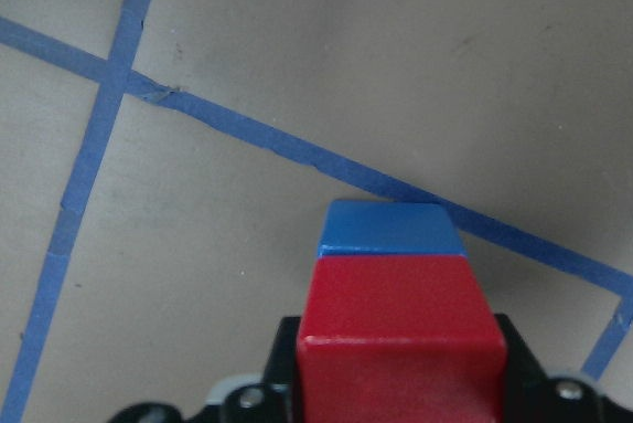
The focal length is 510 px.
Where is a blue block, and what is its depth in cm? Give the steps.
Location: (358, 229)
Edges: (323, 229), (453, 227)
Size in pixels = √((453 - 323)² + (229 - 227)²) = 130 px
Actual size ≈ 4.7 cm
Depth = focal length × actual size / size in pixels = 510 × 4.7 / 130 = 18.4 cm
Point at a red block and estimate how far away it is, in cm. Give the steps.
Location: (400, 342)
Edges: (298, 339), (503, 339)
Size in pixels = 503 - 298 = 205 px
Actual size ≈ 5.0 cm
Depth = focal length × actual size / size in pixels = 510 × 5.0 / 205 = 12.4 cm
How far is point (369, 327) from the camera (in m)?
0.127
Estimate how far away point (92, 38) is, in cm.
20.1
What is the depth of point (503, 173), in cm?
20.9
